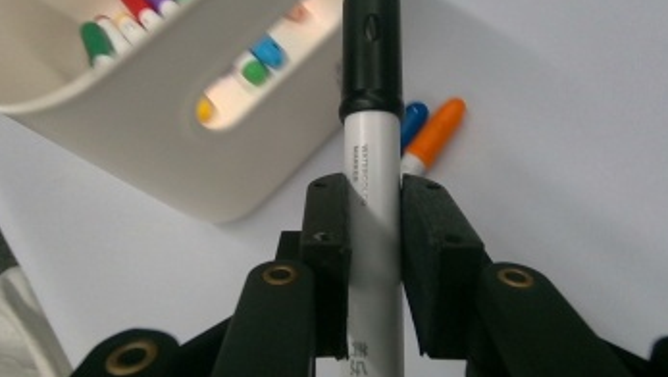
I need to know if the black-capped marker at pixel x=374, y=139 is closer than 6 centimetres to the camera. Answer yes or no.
no
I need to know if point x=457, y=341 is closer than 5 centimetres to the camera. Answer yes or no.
no
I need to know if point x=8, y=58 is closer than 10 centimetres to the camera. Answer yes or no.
no
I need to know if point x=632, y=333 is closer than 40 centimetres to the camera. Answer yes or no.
yes
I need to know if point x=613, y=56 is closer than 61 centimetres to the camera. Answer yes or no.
yes
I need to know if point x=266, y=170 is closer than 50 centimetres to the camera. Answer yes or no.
yes
